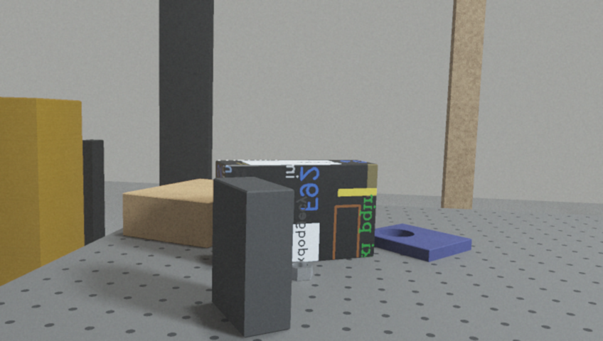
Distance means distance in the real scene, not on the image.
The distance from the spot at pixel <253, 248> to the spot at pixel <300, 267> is 9.7 cm.
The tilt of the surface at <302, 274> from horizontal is 90°.
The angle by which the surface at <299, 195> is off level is 90°.
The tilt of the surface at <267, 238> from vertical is 0°.
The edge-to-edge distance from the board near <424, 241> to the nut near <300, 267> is 9.4 cm.
